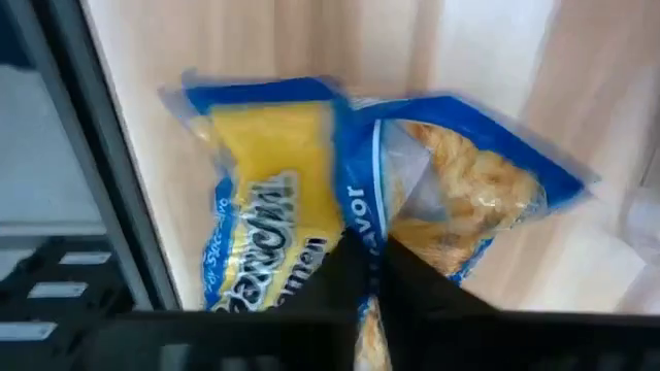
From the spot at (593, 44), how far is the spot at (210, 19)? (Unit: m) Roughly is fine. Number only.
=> 0.09
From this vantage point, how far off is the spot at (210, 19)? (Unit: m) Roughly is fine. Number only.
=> 0.08
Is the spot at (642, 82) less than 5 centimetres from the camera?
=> Nope
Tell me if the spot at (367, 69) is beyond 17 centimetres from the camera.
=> Nope
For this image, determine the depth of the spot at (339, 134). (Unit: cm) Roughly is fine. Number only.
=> 9
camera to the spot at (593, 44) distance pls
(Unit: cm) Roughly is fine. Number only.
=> 8
